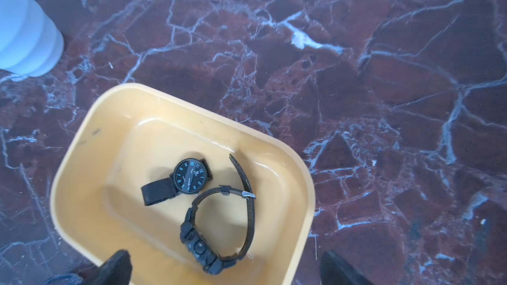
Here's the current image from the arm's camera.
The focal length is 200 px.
Scanning this image right to left, as in Arabic, would you reach the shallow yellow tub at column 142, row 129 before or after the centre?
Options: after | before
after
Would a gripper entering from the left border of the photo reach the shallow yellow tub at column 142, row 129 sooner than one entering from the right border?
Options: yes | no
yes
